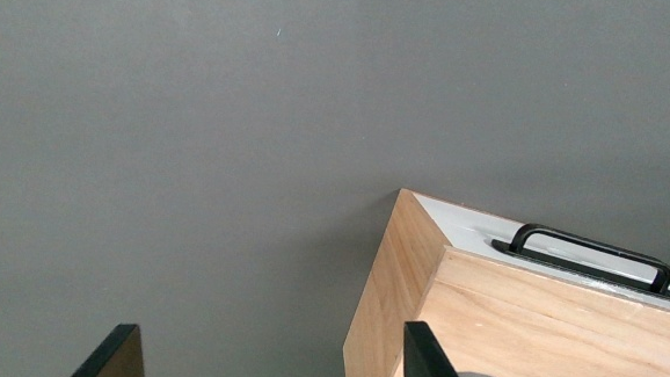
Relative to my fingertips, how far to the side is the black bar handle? Right by 0.232 m.
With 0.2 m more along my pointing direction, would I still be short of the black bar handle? Yes.
